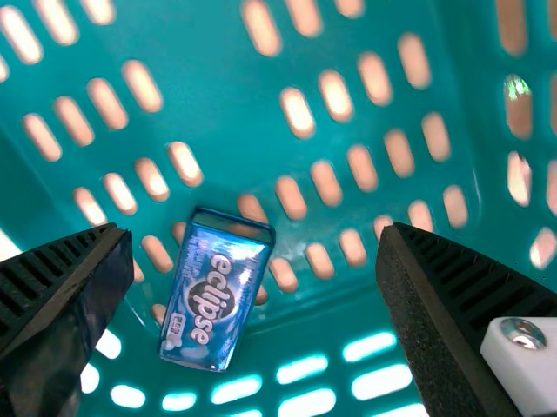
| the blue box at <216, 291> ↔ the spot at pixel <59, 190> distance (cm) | 9 |
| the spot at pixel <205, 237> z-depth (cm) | 15 |
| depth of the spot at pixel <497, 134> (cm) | 14 |
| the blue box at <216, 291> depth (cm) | 16 |
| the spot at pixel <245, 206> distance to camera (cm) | 16 |
